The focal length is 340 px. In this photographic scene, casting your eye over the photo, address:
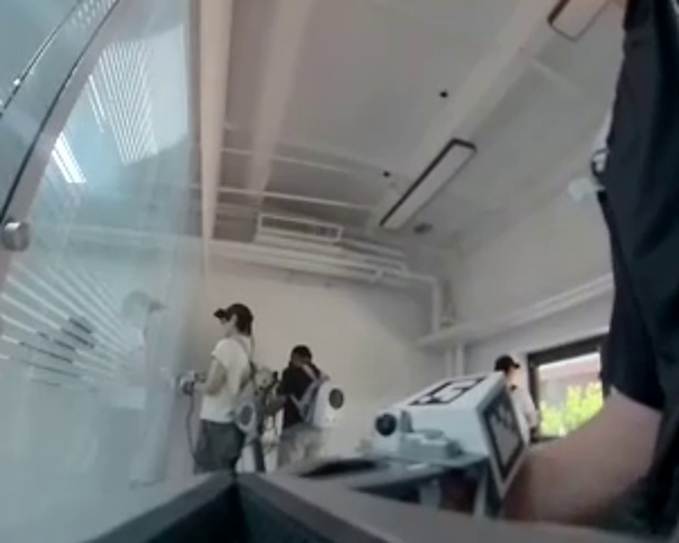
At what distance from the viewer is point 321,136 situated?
3.35m

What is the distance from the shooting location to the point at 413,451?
0.21 meters

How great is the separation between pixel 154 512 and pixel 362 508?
54 mm

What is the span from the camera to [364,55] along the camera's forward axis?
103.02 inches

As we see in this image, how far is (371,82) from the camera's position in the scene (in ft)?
9.34

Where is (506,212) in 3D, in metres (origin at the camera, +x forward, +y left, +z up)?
(4.362, -2.074, 0.727)

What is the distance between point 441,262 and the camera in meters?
5.11

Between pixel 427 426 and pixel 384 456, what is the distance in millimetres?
36

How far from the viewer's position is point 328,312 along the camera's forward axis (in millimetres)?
4375

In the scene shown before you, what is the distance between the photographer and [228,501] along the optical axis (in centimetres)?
8.6

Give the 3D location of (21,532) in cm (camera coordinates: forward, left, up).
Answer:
(4.0, 6.5, -5.9)

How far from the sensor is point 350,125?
3.25m

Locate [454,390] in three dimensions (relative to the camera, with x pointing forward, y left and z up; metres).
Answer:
(0.251, -0.087, -0.084)

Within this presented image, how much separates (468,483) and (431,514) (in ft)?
0.49

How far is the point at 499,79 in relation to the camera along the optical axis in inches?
108.04
